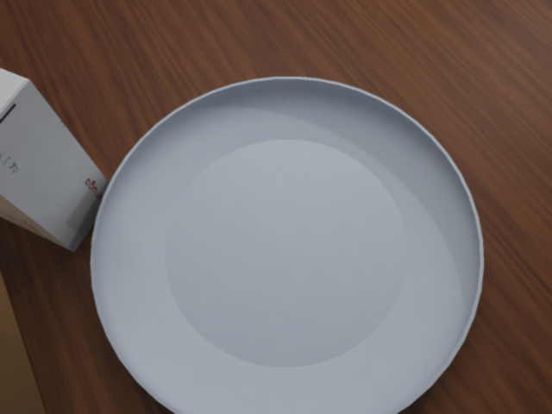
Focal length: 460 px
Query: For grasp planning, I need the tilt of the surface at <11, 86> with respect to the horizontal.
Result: 0 degrees
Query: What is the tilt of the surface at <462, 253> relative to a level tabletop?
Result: 34 degrees
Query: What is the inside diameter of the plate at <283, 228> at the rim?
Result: 20.4 cm
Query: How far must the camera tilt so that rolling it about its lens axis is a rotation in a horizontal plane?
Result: 25 degrees
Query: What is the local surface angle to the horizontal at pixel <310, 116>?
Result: 17 degrees
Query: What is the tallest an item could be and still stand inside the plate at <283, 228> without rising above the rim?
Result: 1.9 cm
